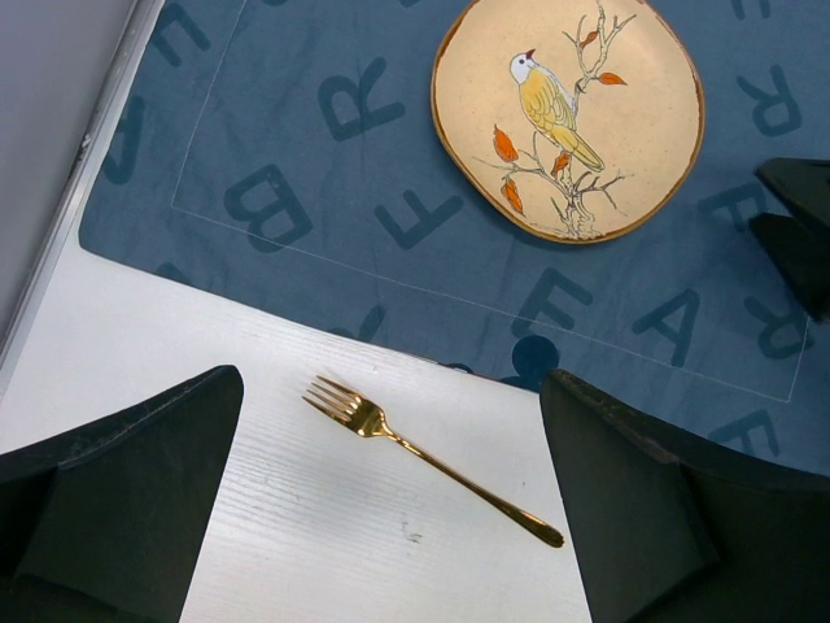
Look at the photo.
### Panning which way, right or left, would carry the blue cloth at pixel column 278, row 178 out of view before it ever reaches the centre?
Right.

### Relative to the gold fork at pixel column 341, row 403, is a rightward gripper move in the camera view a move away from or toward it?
Away from.

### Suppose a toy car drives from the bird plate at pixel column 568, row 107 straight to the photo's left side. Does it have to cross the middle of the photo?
Yes.

